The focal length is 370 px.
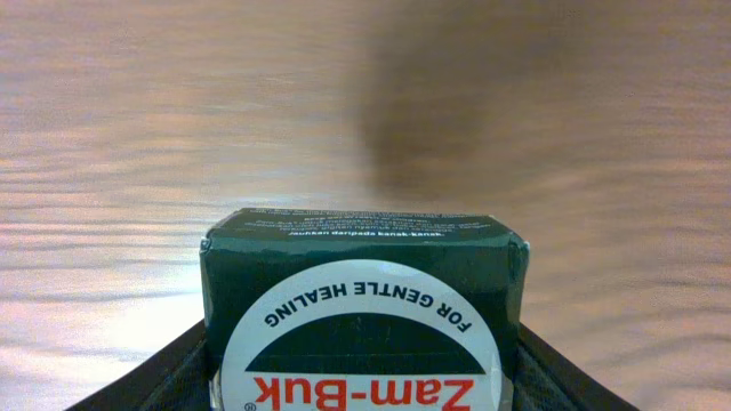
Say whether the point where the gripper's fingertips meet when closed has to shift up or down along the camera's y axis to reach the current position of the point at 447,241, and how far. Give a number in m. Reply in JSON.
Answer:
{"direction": "up", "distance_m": 0.028}

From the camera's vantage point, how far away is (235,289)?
0.223ft

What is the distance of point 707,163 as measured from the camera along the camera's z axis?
0.155 metres

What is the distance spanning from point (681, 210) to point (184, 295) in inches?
9.23

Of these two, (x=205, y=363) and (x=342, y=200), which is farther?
(x=342, y=200)

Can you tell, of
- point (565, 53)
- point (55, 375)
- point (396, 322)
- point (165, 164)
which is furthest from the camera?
point (55, 375)

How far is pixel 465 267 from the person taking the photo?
0.067 meters

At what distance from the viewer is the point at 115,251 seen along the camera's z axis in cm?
18.5

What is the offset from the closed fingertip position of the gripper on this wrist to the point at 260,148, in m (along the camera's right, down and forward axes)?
(-0.046, -0.060, 0.075)

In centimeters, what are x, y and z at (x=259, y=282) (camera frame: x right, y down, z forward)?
(-1.9, 1.4, 6.8)

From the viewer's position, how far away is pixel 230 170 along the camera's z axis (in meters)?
0.173

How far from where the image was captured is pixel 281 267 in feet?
0.220

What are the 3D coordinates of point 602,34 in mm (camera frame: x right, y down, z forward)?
(98, -69, 150)

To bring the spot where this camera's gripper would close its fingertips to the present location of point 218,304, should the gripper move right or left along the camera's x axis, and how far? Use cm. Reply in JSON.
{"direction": "left", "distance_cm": 2.6}

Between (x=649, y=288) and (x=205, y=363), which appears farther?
(x=649, y=288)

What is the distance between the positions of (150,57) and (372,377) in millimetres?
168

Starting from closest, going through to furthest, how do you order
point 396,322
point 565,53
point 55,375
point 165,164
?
point 396,322 < point 565,53 < point 165,164 < point 55,375

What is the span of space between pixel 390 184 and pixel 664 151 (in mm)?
117

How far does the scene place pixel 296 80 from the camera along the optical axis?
0.163m

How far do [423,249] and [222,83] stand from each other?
0.452ft

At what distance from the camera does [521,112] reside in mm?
158

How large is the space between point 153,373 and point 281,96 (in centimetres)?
12.8

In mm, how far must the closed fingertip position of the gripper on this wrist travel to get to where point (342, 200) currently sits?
85

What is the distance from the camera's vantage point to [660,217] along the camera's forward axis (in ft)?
0.528

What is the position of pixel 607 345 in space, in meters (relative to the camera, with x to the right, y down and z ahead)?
(0.116, 0.067, 0.174)

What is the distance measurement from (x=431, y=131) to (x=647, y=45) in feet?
0.304
